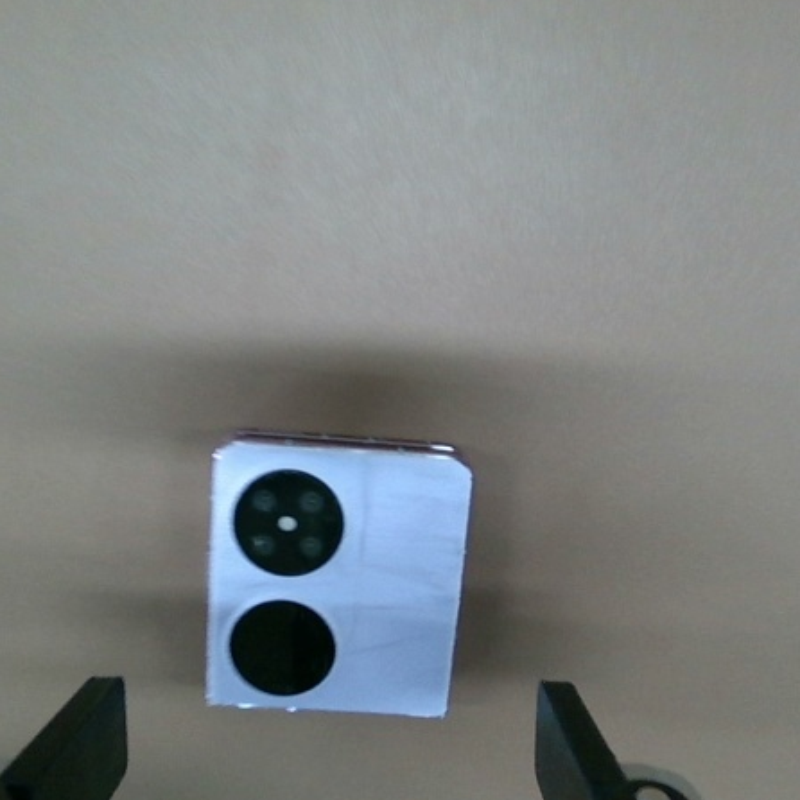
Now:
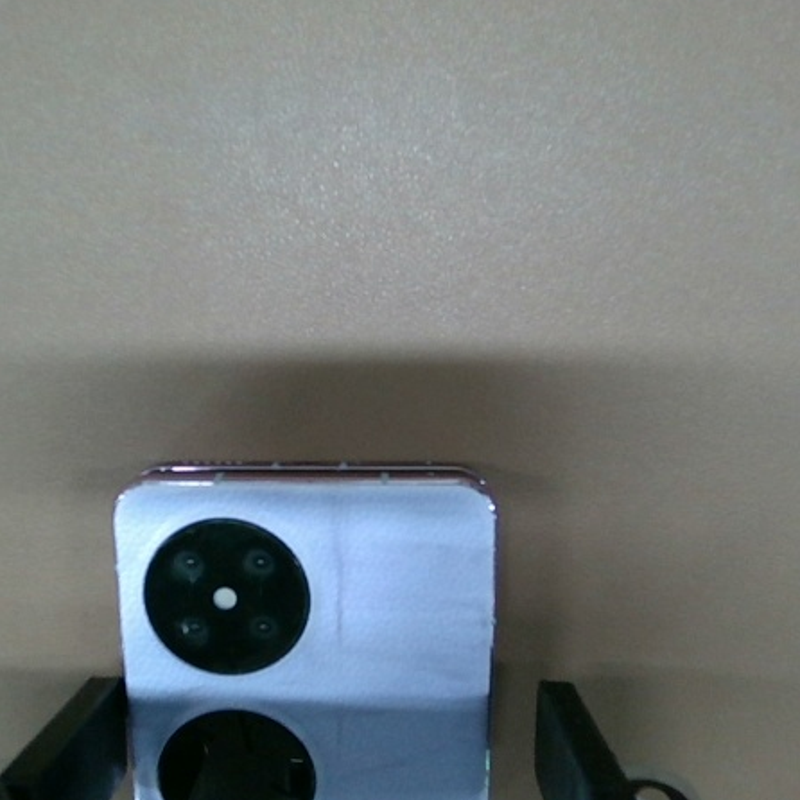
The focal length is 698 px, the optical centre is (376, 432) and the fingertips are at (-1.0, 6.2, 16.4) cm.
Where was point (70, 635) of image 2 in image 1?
[166, 545]
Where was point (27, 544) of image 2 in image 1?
[139, 479]
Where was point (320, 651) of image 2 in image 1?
[347, 564]
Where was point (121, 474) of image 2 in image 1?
[212, 434]
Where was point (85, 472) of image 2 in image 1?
[185, 431]
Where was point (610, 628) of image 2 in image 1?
[546, 563]
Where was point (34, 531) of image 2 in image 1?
[145, 471]
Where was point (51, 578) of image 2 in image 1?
[154, 504]
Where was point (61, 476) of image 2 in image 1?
[167, 433]
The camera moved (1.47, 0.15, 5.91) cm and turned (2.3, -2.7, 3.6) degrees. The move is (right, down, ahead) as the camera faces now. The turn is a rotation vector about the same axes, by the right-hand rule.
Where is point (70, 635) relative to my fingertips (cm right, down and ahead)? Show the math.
Same point in image 1: (166, 545)
Lens distortion: small
With the camera's turn undone = (166, 545) rotated by (-2.3, 2.7, -3.6) degrees = (208, 584)
Disparity in x = 208 - 70 = 138 px
Pixels from centre = 208 - 376 = -168 px
Depth = (focal length * move right - pixels from centre * move ahead) / disparity = (698 * 1.47 - (-168) * 5.91) / 138 = (1026.06 - (-992.88)) / 138 = 2018.94 / 138 = 14.6 cm
Right of the camera = (x - centre x) * depth / focal length = (70 - 376) * 14.6 / 698 = -6.4 cm
Down from the camera = (y - centre y) * depth / focal length = (635 - 432) * 14.6 / 698 = 4.2 cm
Offset = (right, down, depth) - fingertips = (-6.4, 4.2, 14.6) - (-1.0, 6.2, 16.4) = (-5.4, -2.0, -1.8) cm
Would closing now pinch that exact spot? no
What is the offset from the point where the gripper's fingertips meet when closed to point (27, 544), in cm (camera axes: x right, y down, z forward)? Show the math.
Same point in image 1: (139, 479)
Lens distortion: small
With the camera's turn undone = (139, 479) rotated by (-2.3, 2.7, -3.6) degrees = (179, 520)
Disparity in x = 179 - 27 = 152 px
Pixels from centre = 179 - 376 = -197 px
Depth = (focal length * move right - pixels from centre * move ahead) / disparity = (698 * 1.47 - (-197) * 5.91) / 152 = (1026.06 - (-1164.27)) / 152 = 2190.33 / 152 = 14.4 cm
Right of the camera = (x - centre x) * depth / focal length = (27 - 376) * 14.4 / 698 = -7.2 cm
Down from the camera = (y - centre y) * depth / focal length = (544 - 432) * 14.4 / 698 = 2.3 cm
Offset = (right, down, depth) - fingertips = (-7.2, 2.3, 14.4) - (-1.0, 6.2, 16.4) = (-6.2, -3.9, -2.0) cm
Would closing now pinch that exact spot? no
